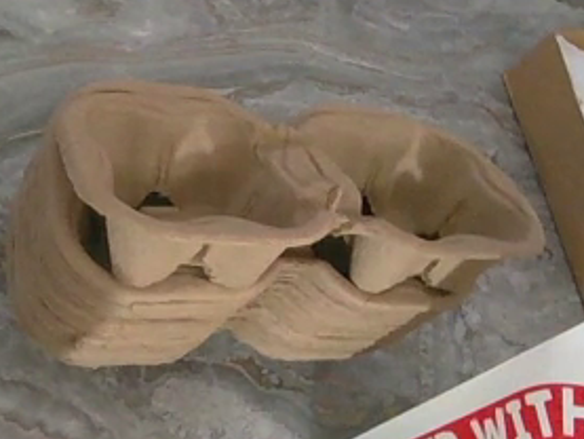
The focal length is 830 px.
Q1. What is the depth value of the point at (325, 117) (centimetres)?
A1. Its depth is about 39.5 centimetres.

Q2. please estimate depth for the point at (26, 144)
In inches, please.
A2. It's 18.7 inches away.

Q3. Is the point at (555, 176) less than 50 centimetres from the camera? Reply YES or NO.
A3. NO

